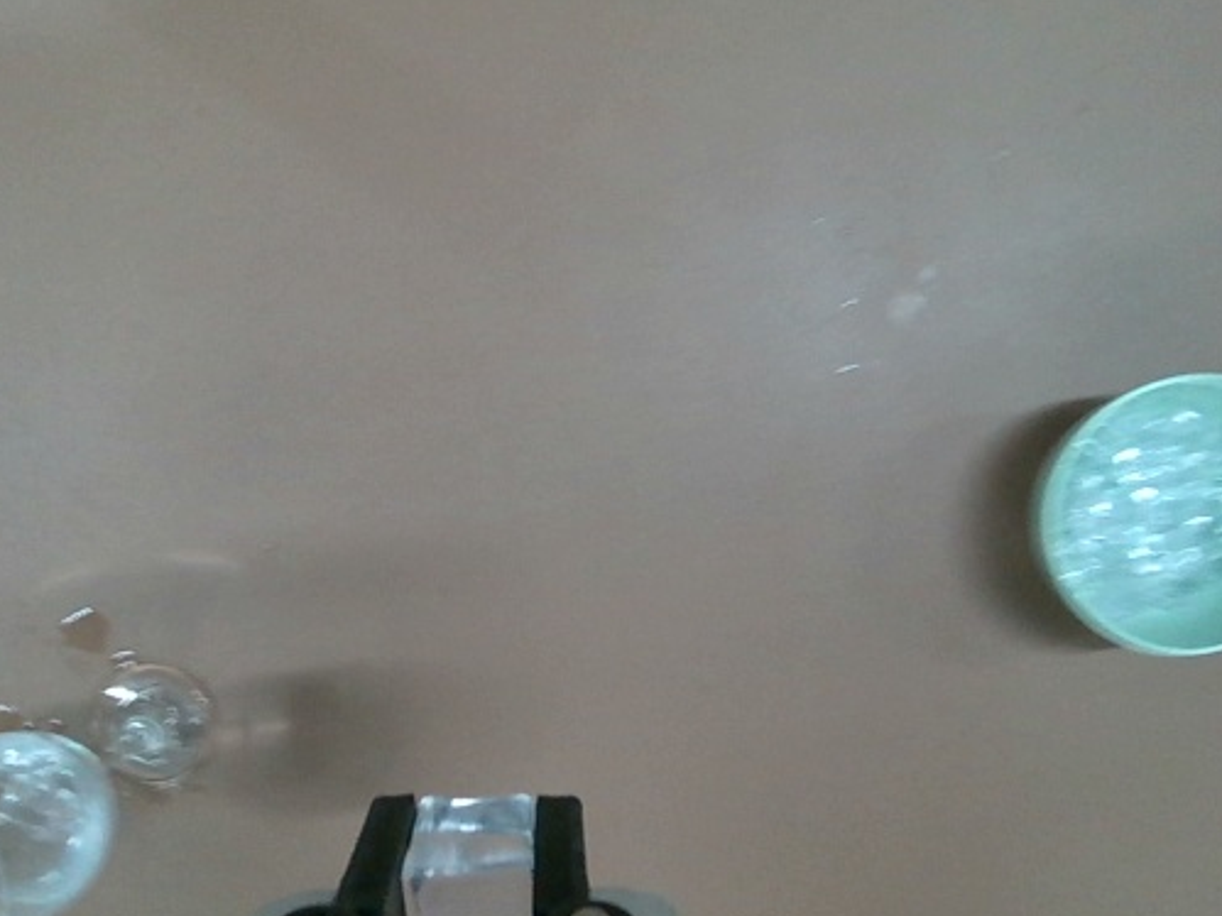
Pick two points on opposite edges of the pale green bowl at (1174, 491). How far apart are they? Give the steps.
Actual size ≈ 13.7 cm
Opposite edges: (1174, 378), (1174, 655)
Size in pixels = 655 - 378 = 277 px
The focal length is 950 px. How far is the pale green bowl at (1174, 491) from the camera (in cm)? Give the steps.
Depth = focal length × actual size / size in pixels = 950 × 13.7 / 277 = 47.0 cm
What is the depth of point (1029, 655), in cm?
50.8
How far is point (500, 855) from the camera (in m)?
0.14
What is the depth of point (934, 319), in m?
0.49
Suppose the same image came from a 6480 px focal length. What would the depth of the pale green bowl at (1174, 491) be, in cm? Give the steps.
Depth = focal length × actual size / size in pixels = 6480 × 13.7 / 277 = 320.5 cm
